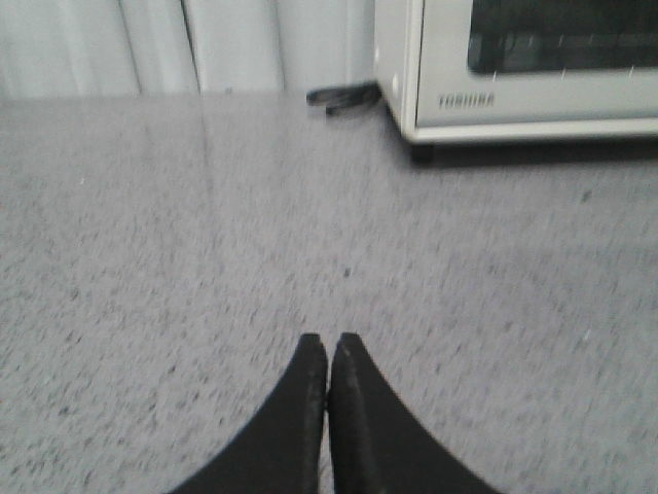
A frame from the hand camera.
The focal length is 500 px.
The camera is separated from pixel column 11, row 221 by 342 millimeters.
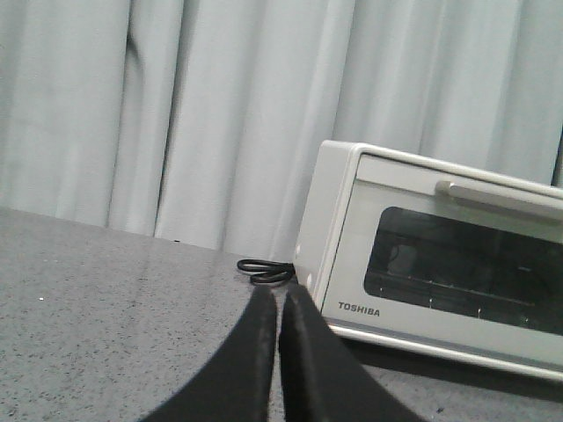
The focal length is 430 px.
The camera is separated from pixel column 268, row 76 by 663 millimeters.
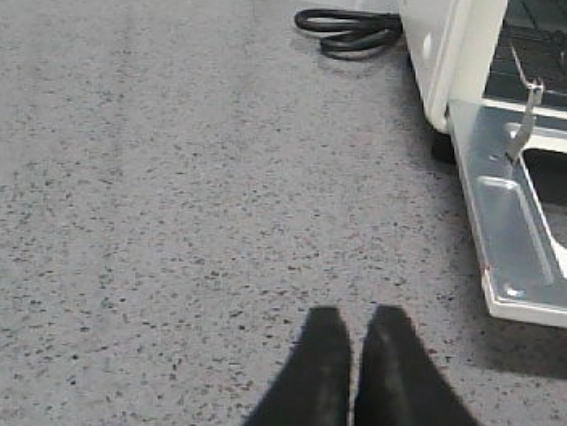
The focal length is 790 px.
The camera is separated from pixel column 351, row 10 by 665 millimeters.
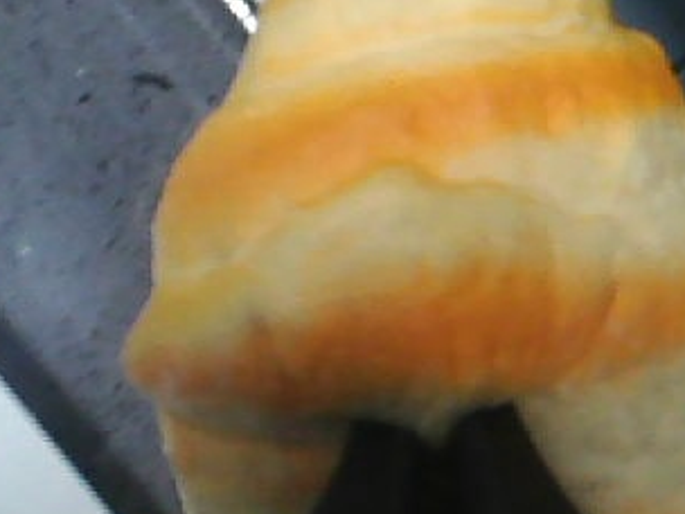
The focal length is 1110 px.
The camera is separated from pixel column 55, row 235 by 262 millimeters.
